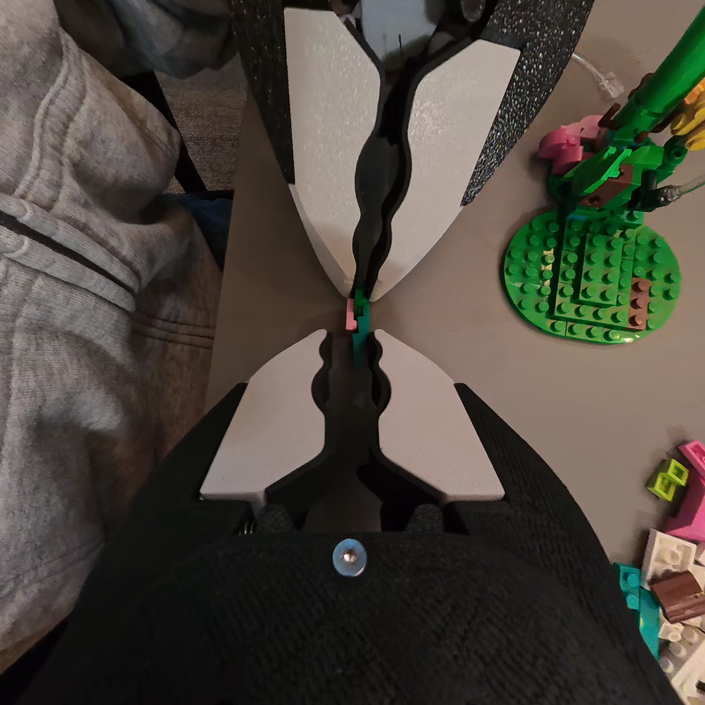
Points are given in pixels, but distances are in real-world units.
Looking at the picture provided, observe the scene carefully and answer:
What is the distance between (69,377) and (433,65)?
0.507ft

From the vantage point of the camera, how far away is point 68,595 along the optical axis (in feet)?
0.394

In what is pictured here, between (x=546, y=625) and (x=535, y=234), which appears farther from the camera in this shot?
(x=535, y=234)

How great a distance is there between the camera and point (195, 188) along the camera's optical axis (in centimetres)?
45.0

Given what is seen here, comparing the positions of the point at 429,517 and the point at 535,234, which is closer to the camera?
the point at 429,517

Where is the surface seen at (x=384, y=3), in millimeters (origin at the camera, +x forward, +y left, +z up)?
(83, -9, 98)

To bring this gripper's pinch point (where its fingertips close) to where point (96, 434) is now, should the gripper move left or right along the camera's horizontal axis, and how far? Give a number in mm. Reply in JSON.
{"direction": "left", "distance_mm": 115}

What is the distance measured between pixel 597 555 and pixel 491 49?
4.77 inches

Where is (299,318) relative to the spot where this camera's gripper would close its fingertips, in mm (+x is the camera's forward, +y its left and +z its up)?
(6, 27, 10)

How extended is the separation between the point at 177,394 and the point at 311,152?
17.5cm

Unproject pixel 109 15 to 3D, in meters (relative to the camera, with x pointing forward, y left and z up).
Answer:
(0.168, 0.138, 0.191)

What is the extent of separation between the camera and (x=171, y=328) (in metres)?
0.198

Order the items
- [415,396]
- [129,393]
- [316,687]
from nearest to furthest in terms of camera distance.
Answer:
[316,687], [415,396], [129,393]

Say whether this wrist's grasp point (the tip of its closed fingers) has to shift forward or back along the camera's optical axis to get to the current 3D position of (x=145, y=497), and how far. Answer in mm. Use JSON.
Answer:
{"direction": "back", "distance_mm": 82}

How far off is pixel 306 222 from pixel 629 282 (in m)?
0.148

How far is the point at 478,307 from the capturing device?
5.77 inches

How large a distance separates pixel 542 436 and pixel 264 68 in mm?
173

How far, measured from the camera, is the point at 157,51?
180mm

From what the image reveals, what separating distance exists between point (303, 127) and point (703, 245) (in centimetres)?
19.3

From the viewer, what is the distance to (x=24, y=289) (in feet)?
0.300

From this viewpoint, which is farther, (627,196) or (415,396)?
(627,196)

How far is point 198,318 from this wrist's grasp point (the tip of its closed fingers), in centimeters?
12.6

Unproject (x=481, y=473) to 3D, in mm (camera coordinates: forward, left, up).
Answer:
(68, -30, -28)

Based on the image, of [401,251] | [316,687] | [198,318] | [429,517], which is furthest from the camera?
[198,318]

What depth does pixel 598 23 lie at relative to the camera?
0.520 ft

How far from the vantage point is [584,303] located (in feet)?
0.449

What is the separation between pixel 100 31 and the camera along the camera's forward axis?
172 millimetres
